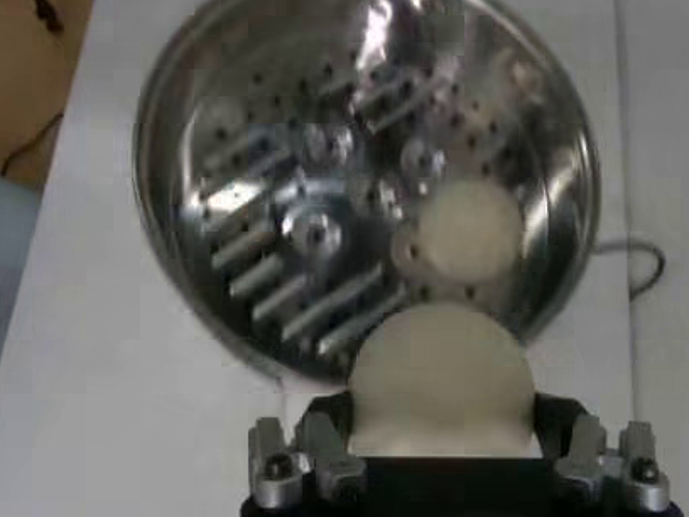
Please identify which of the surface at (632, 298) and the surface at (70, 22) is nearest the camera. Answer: the surface at (632, 298)
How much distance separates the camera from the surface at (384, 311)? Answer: approx. 39.5 cm
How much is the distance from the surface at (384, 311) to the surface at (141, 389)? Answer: approx. 25.0 cm
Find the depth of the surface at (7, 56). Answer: approx. 145.3 cm
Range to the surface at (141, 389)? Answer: approx. 51.1 cm
